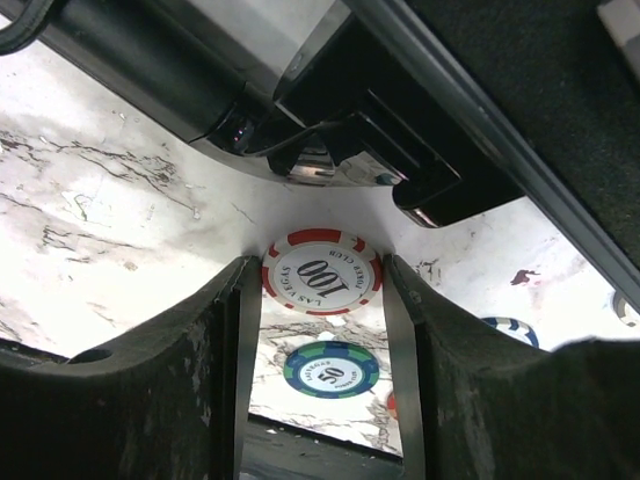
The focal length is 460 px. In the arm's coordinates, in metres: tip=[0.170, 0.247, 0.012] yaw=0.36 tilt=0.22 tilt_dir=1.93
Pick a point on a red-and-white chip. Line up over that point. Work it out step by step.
Red-and-white chip: pixel (321, 271)
Spot straight below the gripper: (324, 264)
Offset right in the image ≈ -0.001 m
Offset up in the image ≈ -0.002 m
Image right, in the arm's axes = (cos(yaw), sin(yaw)) = (cos(0.36), sin(0.36)) = (0.936, 0.352)
Image up, in the arm's axes = (-sin(yaw), cos(yaw)) = (-0.352, 0.936)
Move = offset right × image right + offset up × image up = -0.001 × (0.936, 0.352) + (-0.002) × (-0.352, 0.936) = (0.000, -0.002) m
Target = tip + move = (0.170, 0.247) + (0.000, -0.002) = (0.170, 0.245) m
Length of the move = √(0.000² + (-0.002)²) = 0.002 m
Lined up already (within 0.02 m)? 0.002 < 0.02, so yes
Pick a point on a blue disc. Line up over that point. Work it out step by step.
Blue disc: pixel (324, 369)
Spot straight below the gripper: (324, 264)
Offset right in the image ≈ -0.003 m
Offset up in the image ≈ -0.061 m
Image right, in the arm's axes = (cos(yaw), sin(yaw)) = (cos(0.36), sin(0.36)) = (0.936, 0.352)
Image up, in the arm's axes = (-sin(yaw), cos(yaw)) = (-0.352, 0.936)
Move = offset right × image right + offset up × image up = -0.003 × (0.936, 0.352) + (-0.061) × (-0.352, 0.936) = (0.019, -0.058) m
Target = tip + move = (0.170, 0.247) + (0.019, -0.058) = (0.189, 0.189) m
Length of the move = √(0.019² + (-0.058)²) = 0.061 m
Lined up already (within 0.02 m)? 0.061 ≥ 0.02, so no
